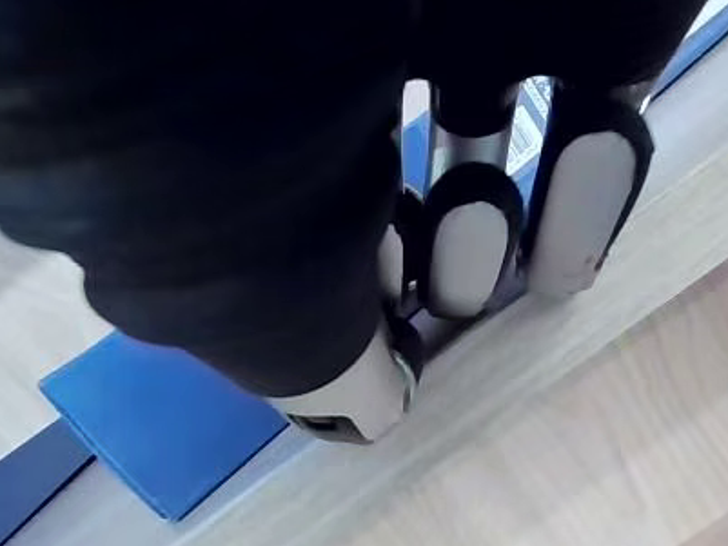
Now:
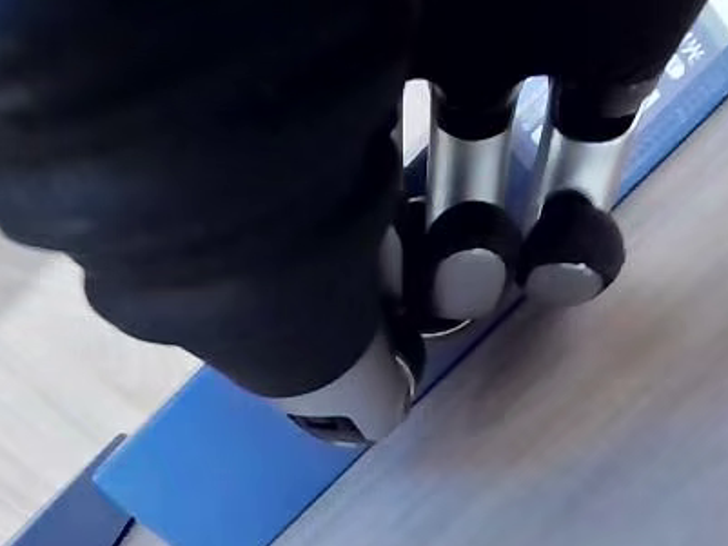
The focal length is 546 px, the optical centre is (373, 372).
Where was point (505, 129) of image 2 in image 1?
on the gripper
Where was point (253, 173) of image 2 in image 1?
on the gripper
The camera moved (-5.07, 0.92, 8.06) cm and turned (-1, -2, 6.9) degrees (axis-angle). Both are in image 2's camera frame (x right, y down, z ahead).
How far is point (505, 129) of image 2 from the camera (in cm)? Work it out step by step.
Match in image 1: it moves with the camera, so can't triangulate
Depth by eye ≈ 11.3 cm
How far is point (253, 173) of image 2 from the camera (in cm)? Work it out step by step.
Match in image 1: it moves with the camera, so can't triangulate
Depth by eye ≈ 5.4 cm
